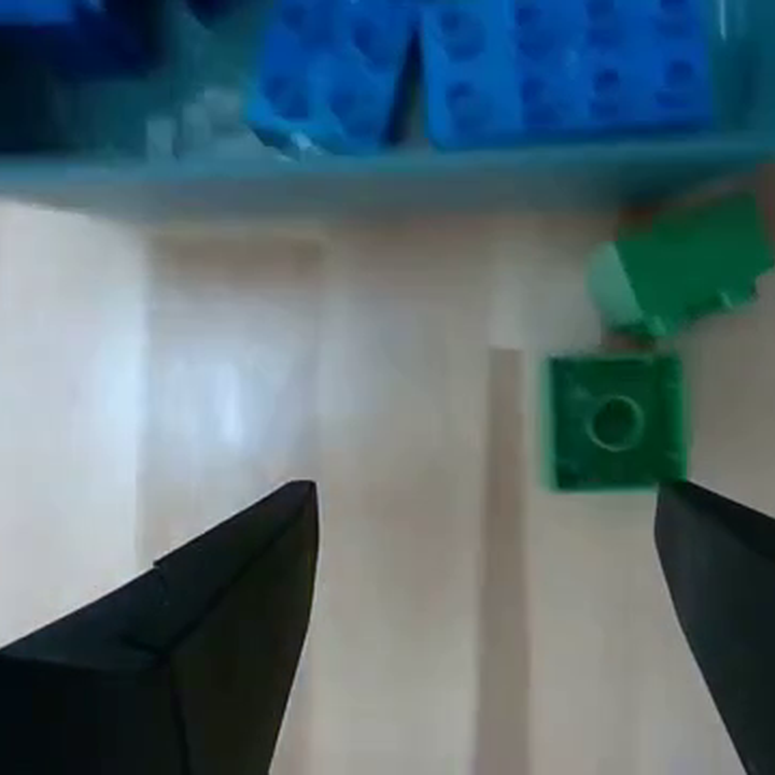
Where would the green block located at (614,395) land, top or bottom, once the image is given a quarter-turn clockwise? Bottom
If the green block located at (614,395) gets towed away from the middle of the image, which side goes first, left or right? Right
